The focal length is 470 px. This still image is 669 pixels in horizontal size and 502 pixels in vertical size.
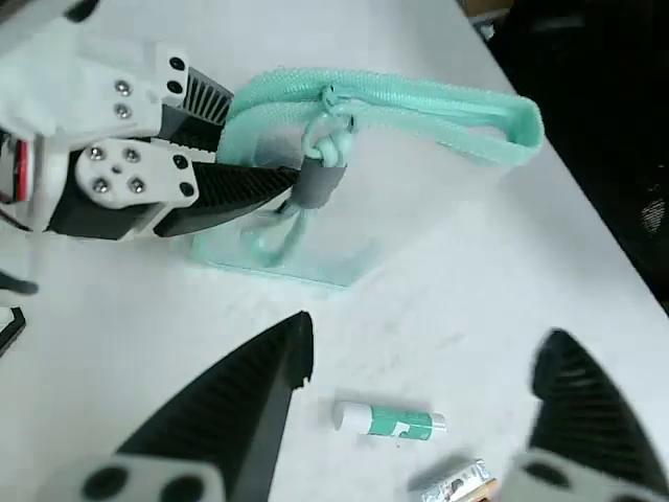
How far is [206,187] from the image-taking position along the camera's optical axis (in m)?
0.18

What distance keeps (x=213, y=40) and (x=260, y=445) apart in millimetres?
398

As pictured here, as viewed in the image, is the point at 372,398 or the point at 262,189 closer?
the point at 262,189

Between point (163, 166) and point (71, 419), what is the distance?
0.655 feet

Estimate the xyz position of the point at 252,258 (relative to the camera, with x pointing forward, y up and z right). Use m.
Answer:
(0.327, -0.005, -0.064)

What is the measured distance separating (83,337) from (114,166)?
0.615 ft

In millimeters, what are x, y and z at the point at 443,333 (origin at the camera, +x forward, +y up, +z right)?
(396, -69, 83)

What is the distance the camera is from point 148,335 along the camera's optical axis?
0.31 m

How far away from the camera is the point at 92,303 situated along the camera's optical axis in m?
0.31

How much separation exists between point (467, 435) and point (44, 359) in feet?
0.99

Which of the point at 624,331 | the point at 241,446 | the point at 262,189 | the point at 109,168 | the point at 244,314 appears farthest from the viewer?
the point at 624,331

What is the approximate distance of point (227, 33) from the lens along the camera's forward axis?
16.42 inches

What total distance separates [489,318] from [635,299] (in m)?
0.19

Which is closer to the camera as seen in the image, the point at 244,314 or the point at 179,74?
the point at 179,74

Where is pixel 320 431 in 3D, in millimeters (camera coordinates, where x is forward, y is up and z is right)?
(332, -127, -17)

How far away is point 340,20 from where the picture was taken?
47.1 cm

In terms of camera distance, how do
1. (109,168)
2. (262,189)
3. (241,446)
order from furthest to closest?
1. (262,189)
2. (109,168)
3. (241,446)

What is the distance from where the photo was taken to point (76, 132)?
147 millimetres

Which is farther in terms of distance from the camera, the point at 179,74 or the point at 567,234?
the point at 567,234

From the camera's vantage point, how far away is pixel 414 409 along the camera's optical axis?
36.3 centimetres

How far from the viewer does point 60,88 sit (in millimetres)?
145

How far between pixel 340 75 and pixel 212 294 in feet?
0.70

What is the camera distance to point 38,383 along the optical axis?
0.28 metres
